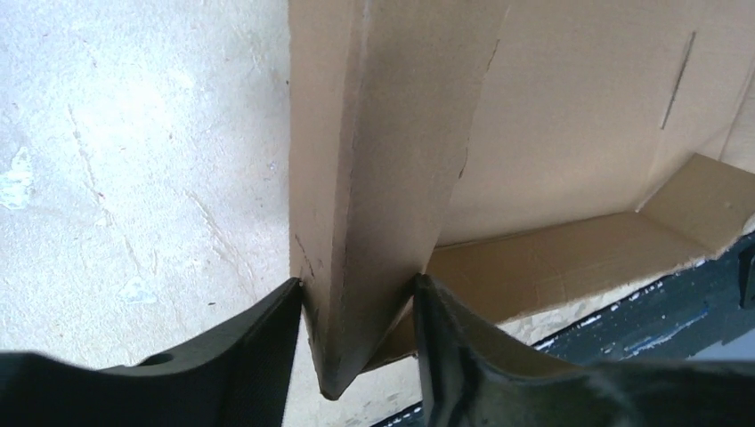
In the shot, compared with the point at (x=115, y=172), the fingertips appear lower.
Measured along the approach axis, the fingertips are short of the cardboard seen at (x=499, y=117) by 9 cm.
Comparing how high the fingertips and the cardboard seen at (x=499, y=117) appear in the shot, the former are lower.
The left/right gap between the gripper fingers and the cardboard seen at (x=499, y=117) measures 7 cm right.
